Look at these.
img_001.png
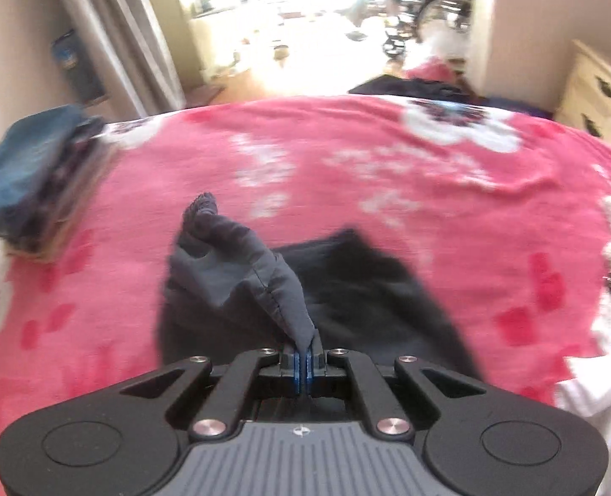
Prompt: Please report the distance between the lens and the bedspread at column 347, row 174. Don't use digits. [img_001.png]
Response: Thirty-six centimetres

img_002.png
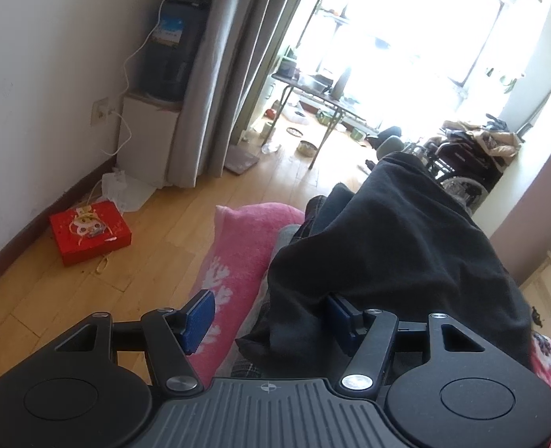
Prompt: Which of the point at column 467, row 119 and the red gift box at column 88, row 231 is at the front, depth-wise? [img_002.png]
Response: The red gift box at column 88, row 231

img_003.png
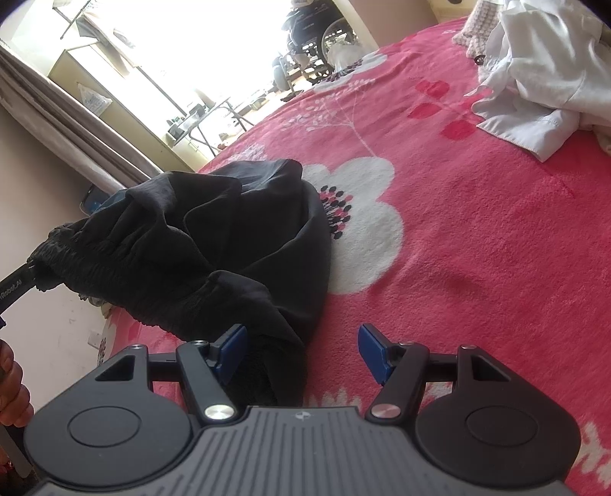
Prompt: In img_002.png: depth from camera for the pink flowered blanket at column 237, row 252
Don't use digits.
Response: Thirty-eight centimetres

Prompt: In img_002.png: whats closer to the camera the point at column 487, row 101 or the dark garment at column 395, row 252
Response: The dark garment at column 395, row 252

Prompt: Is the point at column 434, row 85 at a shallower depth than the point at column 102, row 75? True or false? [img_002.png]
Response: False

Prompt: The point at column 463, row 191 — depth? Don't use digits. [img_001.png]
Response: Thirty-two centimetres

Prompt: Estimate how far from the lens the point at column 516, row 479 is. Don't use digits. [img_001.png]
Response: Four centimetres

